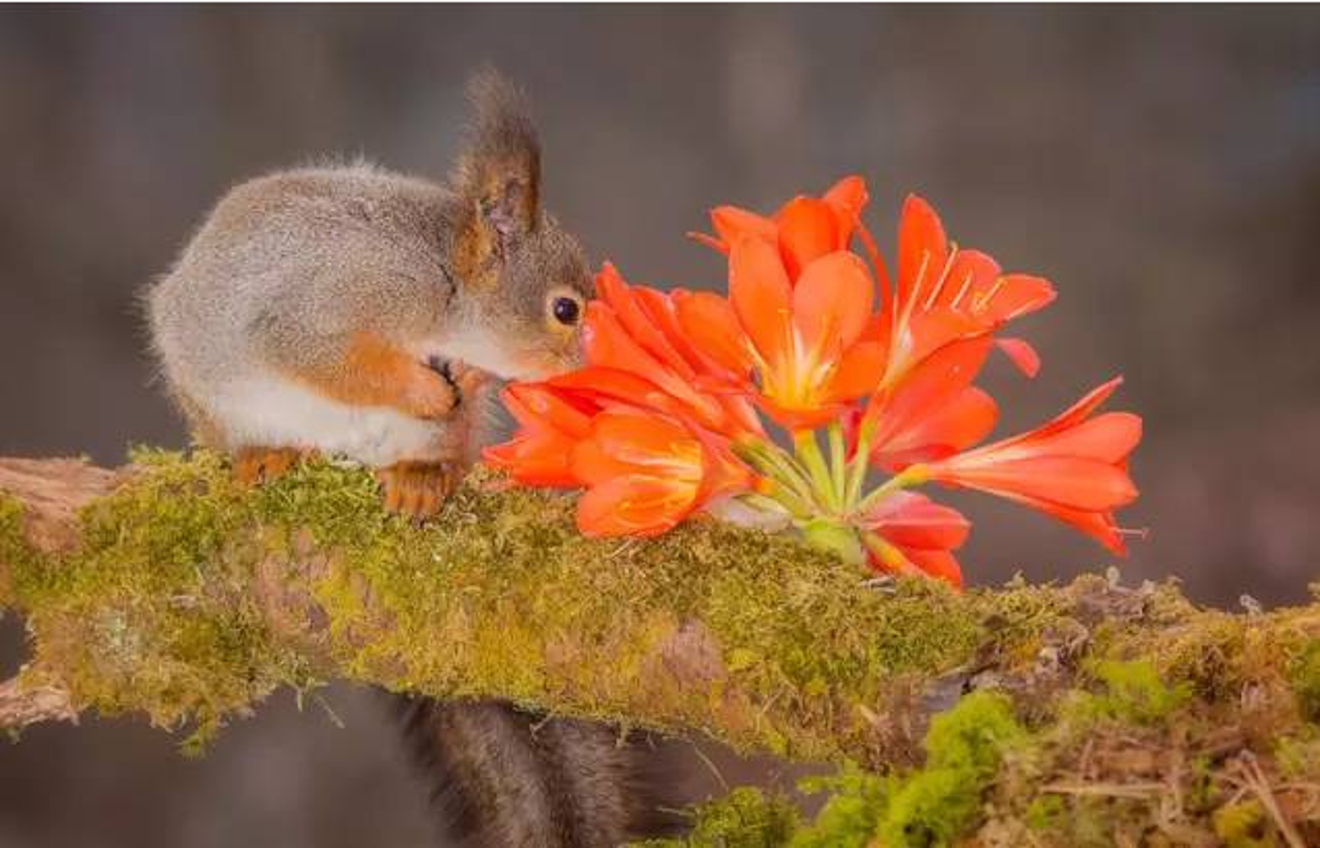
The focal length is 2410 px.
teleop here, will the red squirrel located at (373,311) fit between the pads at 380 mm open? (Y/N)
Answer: Y
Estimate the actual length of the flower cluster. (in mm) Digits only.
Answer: 187
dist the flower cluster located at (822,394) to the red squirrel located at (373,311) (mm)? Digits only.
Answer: 232
